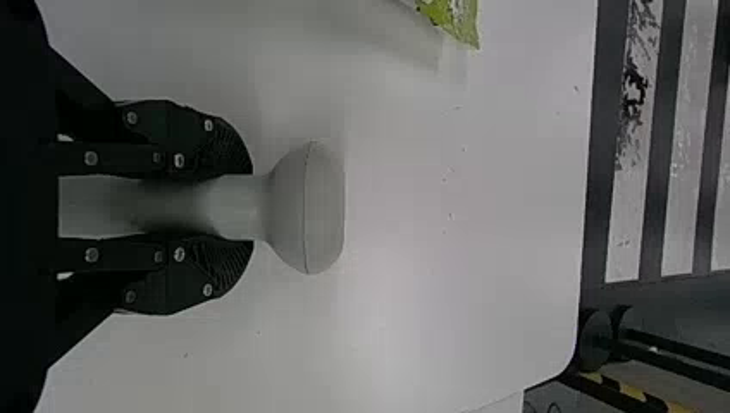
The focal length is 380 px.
Input: Which one is farther, camera-wise: the point at <450, 205> or the point at <255, 389>?
A) the point at <255, 389>
B) the point at <450, 205>
Output: B
Input: closer to camera: the point at <396, 252> or the point at <643, 217>?
A) the point at <643, 217>
B) the point at <396, 252>
Output: B
Input: Which is the far one, the point at <520, 62> or the point at <205, 109>?
A) the point at <205, 109>
B) the point at <520, 62>
Output: B
Input: Let me know the depth of the point at <689, 320>.
A) 16601 millimetres
B) 2742 millimetres
C) 4998 millimetres
D) 9109 millimetres
Output: B
